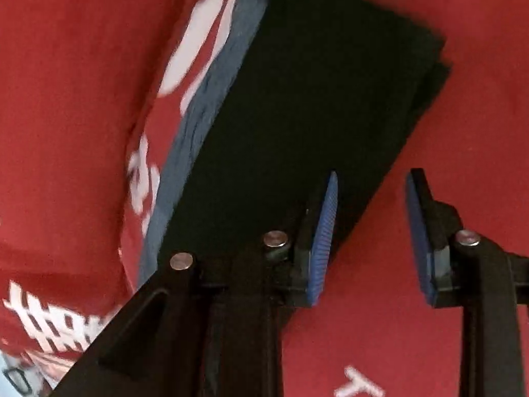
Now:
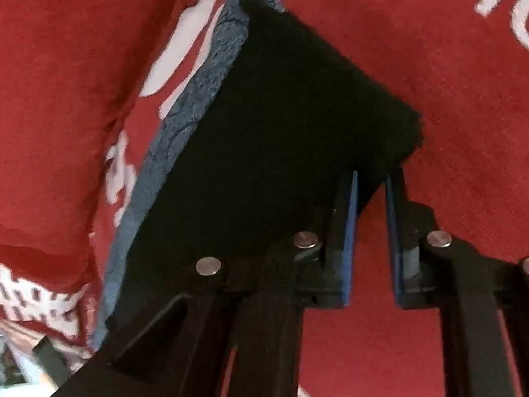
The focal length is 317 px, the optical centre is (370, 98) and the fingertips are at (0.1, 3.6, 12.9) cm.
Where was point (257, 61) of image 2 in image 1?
[279, 25]
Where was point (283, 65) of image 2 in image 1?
[307, 25]
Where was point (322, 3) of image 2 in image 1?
out of view
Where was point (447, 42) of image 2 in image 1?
out of view
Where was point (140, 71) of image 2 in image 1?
[155, 72]
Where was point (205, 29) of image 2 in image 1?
[220, 14]
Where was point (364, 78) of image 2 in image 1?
[389, 17]
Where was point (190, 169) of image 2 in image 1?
[219, 150]
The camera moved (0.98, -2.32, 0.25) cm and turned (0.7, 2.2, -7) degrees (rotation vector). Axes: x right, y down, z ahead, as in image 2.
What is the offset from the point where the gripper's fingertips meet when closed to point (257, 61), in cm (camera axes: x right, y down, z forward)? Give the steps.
Same point in image 1: (279, 25)
Lens distortion: small
Without the rotation = (279, 25) rotated by (-0.7, -2.2, 7) degrees = (275, 17)
Parallax in y = 17 - 61 = -44 px
Pixels from centre = 17 - 98 = -81 px
Depth = (focal length · move down - pixels from centre · move ahead) / parallax = (317 · (-2.32) - (-81) · 0.25) / (-44) = (-735.44 - (-20.25)) / (-44) = -715.19 / (-44) = 16.3 cm
Right of the camera ≈ -6.1 cm
Down from the camera ≈ -2.0 cm
Offset = (right, down, depth) - fingertips = (-6.1, -2.0, 16.3) - (0.1, 3.6, 12.9) = (-6.2, -5.6, 3.4) cm
If I closed now, would that point be between the fingertips? no
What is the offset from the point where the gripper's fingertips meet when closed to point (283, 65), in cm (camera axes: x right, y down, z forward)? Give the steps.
Same point in image 1: (307, 25)
Lens distortion: small
Without the rotation = (307, 25) rotated by (-0.7, -2.2, 7) degrees = (304, 21)
Parallax in y = 21 - 65 = -44 px
Pixels from centre = 21 - 98 = -77 px
Depth = (focal length · move down - pixels from centre · move ahead) / parallax = (317 · (-2.32) - (-77) · 0.25) / (-44) = (-735.44 - (-19.25)) / (-44) = -716.19 / (-44) = 16.3 cm
Right of the camera ≈ -4.6 cm
Down from the camera ≈ -1.8 cm
Offset = (right, down, depth) - fingertips = (-4.6, -1.8, 16.3) - (0.1, 3.6, 12.9) = (-4.7, -5.4, 3.4) cm
If I closed now, would that point be between the fingertips? no
